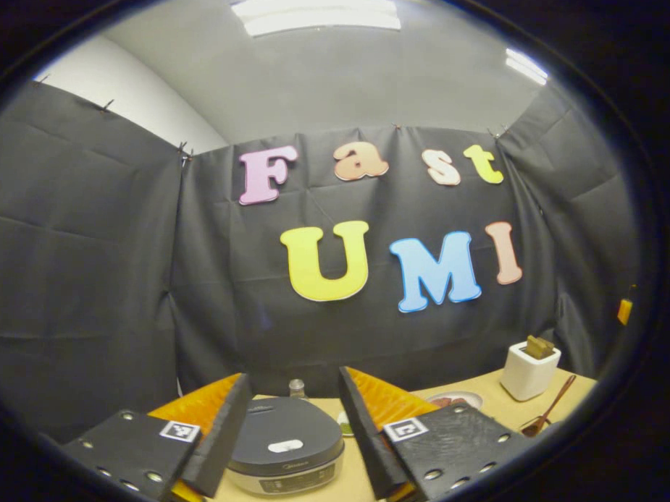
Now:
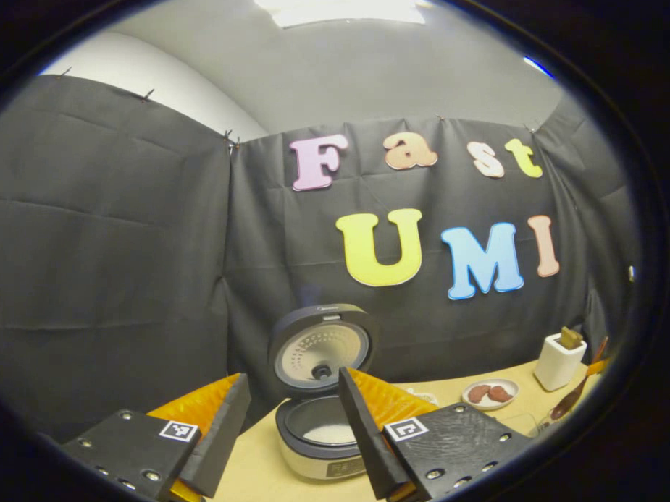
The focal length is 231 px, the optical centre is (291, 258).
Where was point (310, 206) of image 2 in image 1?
[255, 220]
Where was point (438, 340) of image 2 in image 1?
[390, 354]
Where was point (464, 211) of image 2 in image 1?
[416, 221]
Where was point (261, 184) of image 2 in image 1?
[209, 197]
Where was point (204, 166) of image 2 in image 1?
[155, 179]
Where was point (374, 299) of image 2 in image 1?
[319, 314]
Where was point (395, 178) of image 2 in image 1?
[344, 189]
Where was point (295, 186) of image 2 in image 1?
[242, 199]
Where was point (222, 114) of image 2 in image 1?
[181, 125]
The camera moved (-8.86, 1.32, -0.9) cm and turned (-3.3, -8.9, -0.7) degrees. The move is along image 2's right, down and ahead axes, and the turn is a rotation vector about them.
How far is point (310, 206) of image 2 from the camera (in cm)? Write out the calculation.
In image 1: (255, 220)
Lens distortion: too large to triangulate
Depth ≈ 103.5 cm
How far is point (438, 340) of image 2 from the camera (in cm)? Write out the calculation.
In image 1: (390, 354)
Lens distortion: too large to triangulate
Depth ≈ 73.4 cm
